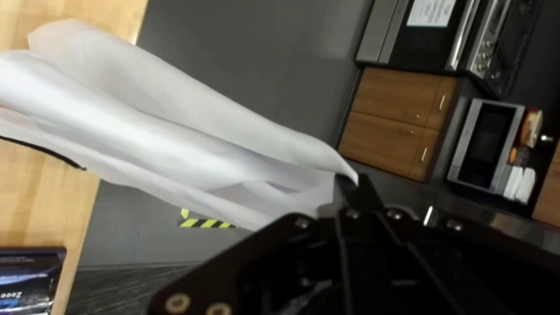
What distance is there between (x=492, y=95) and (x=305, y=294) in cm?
260.1

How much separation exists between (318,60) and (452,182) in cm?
112.2

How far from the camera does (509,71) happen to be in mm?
2346

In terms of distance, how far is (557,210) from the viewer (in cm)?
167.2

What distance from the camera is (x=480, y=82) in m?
2.11

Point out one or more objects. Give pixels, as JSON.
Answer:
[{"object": "white cloth", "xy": [139, 127]}]

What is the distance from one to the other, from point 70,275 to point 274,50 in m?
1.67

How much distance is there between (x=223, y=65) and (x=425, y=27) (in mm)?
1363

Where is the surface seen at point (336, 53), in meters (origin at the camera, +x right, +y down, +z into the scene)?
(0.387, -0.715, 2.437)

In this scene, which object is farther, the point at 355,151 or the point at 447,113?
the point at 355,151

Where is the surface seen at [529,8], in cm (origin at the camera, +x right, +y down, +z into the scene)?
(165.5, -98.8, 232.2)

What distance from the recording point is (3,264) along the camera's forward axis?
1.836 ft

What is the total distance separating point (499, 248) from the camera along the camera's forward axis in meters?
0.10

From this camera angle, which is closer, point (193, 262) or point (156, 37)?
point (156, 37)

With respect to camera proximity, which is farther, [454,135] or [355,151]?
[355,151]

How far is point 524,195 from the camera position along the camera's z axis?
172.5 cm

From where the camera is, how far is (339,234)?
112mm

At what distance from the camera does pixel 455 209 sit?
179.1cm
